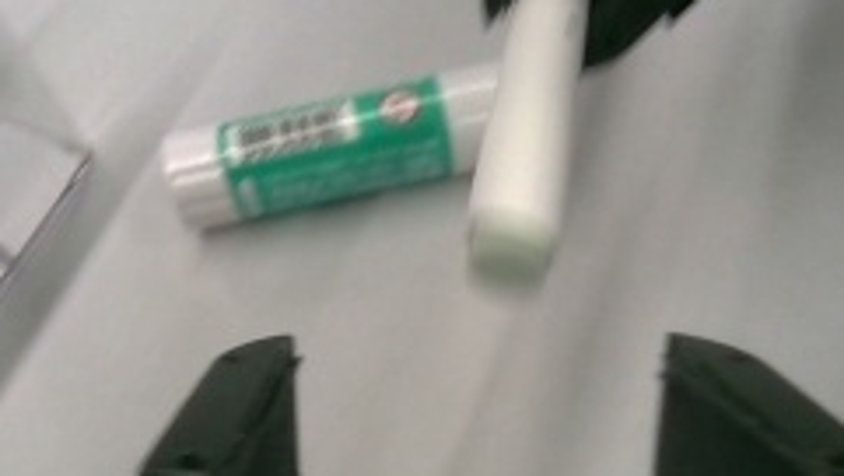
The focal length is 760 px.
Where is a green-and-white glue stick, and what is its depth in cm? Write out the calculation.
Location: (330, 145)
Opposite edges: (325, 101), (347, 196)
Apparent size = √((347 − 325)² + (196 − 101)²) = 98 px
Physical size ≈ 2.4 cm
Depth = focal length × physical size / apparent size = 760 × 2.4 / 98 = 18.6 cm
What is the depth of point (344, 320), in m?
0.193
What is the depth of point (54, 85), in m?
0.234
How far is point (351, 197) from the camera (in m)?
0.207
